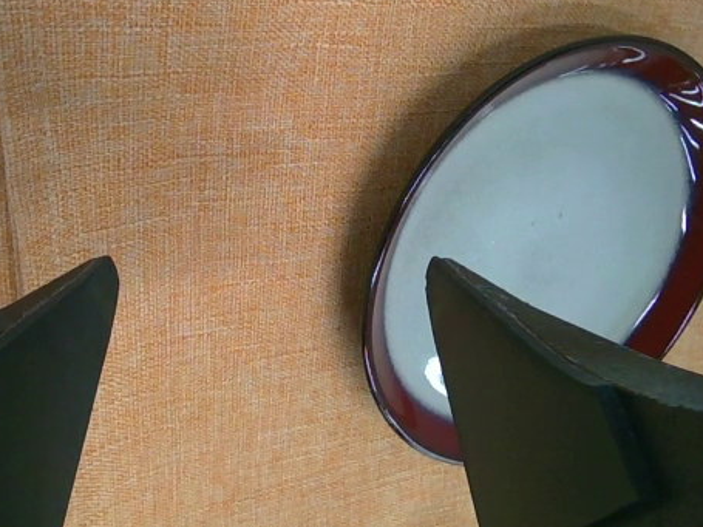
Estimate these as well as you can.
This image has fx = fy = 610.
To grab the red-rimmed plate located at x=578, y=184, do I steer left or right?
Right
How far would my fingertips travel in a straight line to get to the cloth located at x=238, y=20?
~8.2 centimeters
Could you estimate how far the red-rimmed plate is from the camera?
~26.7 centimeters
